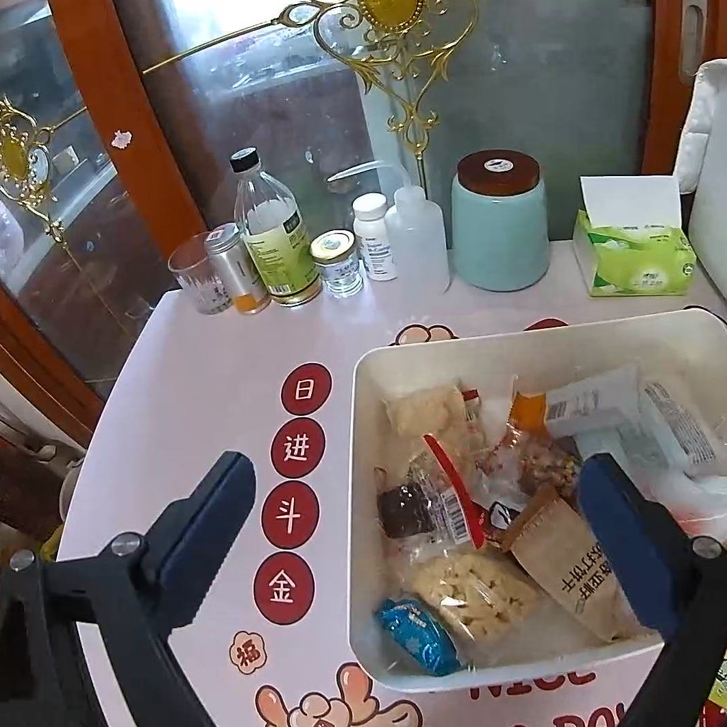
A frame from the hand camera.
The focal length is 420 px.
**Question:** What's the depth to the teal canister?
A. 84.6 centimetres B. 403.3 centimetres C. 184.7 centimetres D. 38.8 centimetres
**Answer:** D

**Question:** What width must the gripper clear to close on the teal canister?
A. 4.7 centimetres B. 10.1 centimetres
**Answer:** B

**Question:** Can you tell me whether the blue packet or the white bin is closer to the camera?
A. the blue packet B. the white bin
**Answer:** A

